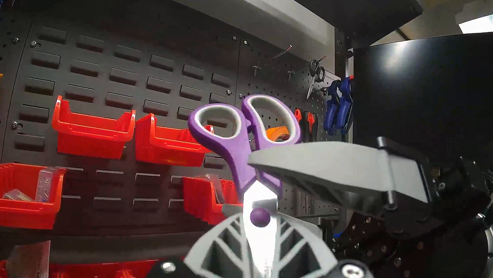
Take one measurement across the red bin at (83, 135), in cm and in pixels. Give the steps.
Physical size ~ 10.3 cm
Edges: (51, 122), (132, 137)
Size in pixels = sqrt((132 - 51)**2 + (137 - 122)**2) = 82 px
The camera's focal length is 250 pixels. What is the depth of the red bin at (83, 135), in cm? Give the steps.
Distance from the camera = focal length * physical size / size in pixels = 250 * 10.3 / 82 = 31.4 cm
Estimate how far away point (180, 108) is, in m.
0.543
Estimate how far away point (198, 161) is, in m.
0.417
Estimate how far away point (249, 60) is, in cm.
66.8
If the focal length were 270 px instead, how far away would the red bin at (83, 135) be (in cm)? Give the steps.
Distance from the camera = focal length * physical size / size in pixels = 270 * 10.3 / 82 = 33.9 cm
